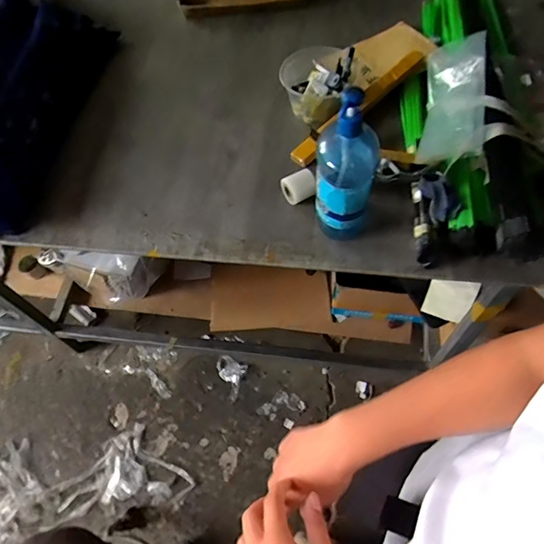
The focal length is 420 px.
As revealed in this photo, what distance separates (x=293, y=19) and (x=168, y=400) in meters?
1.148

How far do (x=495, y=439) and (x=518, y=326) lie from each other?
0.718m

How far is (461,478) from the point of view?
398 millimetres

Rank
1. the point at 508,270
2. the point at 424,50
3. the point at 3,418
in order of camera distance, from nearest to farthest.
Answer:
1. the point at 508,270
2. the point at 424,50
3. the point at 3,418

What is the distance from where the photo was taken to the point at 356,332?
130.6cm

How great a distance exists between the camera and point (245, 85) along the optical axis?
3.150ft

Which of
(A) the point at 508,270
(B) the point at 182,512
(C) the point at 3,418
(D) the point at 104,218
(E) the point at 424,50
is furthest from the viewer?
(C) the point at 3,418

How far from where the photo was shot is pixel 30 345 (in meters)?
1.469

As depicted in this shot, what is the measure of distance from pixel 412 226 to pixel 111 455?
108.5cm

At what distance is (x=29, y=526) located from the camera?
1.195 m

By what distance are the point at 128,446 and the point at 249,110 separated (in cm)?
100.3

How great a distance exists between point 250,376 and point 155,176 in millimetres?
761

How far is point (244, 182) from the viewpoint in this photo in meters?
0.826

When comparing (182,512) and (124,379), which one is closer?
(182,512)

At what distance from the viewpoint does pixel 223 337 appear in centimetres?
136.9

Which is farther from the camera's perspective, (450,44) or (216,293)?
(216,293)

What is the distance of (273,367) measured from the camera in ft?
4.483

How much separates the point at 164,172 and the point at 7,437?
3.461 ft

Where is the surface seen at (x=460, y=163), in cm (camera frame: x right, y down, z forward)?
(32.2, -18.4, 71.9)

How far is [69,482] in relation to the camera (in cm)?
124.9

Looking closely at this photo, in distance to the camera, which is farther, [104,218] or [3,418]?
[3,418]

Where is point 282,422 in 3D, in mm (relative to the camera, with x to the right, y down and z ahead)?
(32, 461, 1293)

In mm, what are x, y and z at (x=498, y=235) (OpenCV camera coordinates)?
(354, -57, 658)
